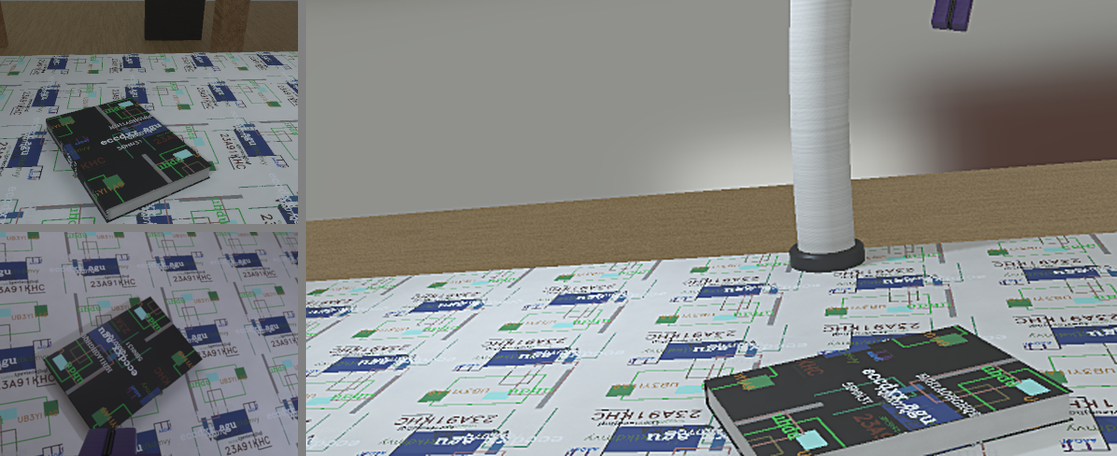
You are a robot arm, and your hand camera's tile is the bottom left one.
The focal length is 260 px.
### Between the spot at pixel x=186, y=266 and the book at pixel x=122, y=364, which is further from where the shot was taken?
spot at pixel x=186, y=266

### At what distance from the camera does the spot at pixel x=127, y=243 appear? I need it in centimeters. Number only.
56.8

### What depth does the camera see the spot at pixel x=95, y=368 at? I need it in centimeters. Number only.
42.1

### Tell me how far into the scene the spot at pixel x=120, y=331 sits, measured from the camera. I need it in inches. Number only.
18.0

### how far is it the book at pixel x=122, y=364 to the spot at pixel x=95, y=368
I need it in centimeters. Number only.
4.6

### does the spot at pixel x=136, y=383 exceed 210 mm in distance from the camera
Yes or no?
yes

